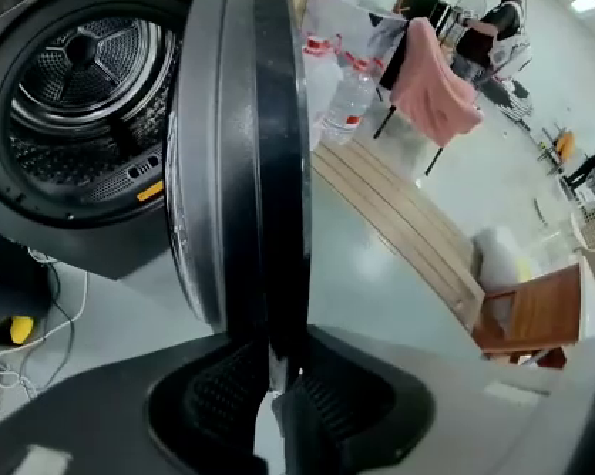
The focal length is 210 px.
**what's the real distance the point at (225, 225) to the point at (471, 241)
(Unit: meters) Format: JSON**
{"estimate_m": 1.648}

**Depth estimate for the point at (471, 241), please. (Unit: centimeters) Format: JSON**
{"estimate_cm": 121.7}

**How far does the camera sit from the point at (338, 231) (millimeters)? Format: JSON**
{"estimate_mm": 780}

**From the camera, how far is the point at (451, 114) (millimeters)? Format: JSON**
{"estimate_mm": 1060}

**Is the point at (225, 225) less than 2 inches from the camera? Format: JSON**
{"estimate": false}

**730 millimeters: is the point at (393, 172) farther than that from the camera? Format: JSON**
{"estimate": true}

